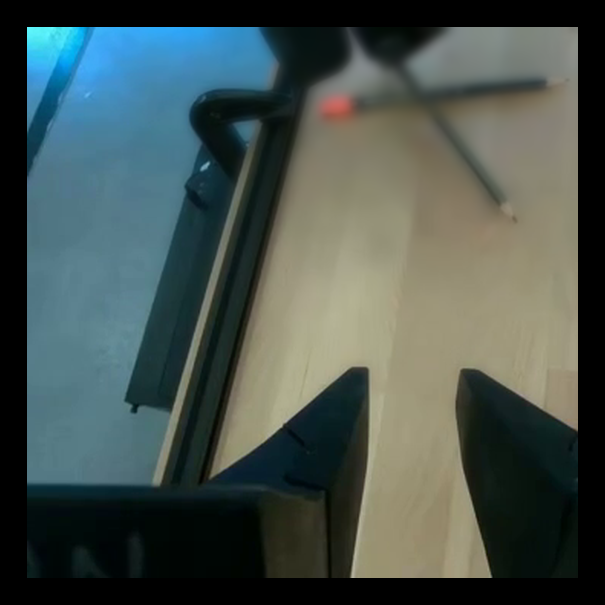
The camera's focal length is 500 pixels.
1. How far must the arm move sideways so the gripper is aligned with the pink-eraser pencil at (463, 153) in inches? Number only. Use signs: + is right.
2.1
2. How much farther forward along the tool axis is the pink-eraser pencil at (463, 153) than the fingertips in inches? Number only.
10.3
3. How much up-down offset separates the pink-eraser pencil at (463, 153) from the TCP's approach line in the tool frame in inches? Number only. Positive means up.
1.5
